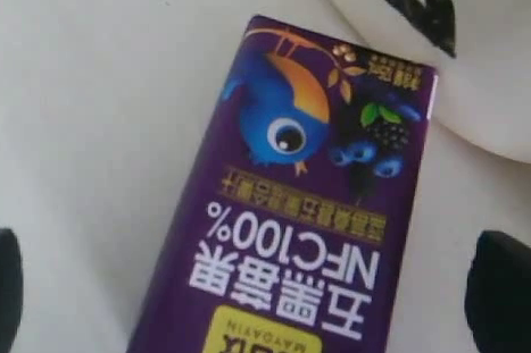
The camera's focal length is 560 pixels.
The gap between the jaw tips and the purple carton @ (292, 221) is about 1.3 cm.
